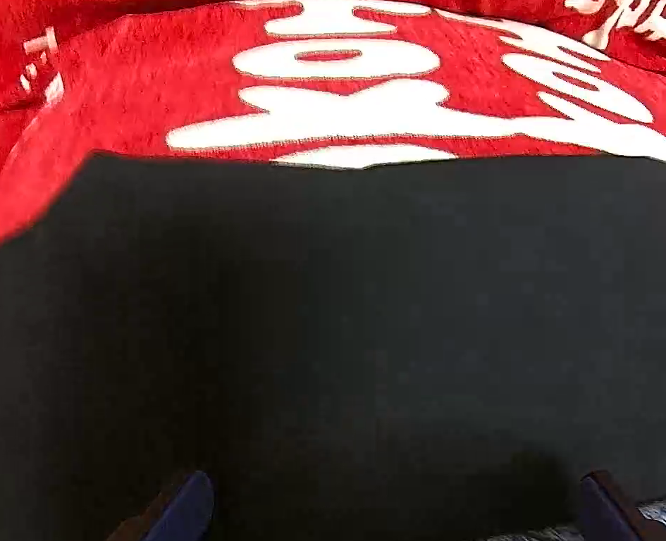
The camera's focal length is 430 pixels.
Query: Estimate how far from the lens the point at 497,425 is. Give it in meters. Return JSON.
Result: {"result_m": 0.112}
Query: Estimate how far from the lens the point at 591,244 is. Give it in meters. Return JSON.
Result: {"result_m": 0.141}
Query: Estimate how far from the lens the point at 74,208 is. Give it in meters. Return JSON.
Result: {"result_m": 0.164}
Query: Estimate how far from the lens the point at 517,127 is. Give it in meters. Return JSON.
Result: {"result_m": 0.242}
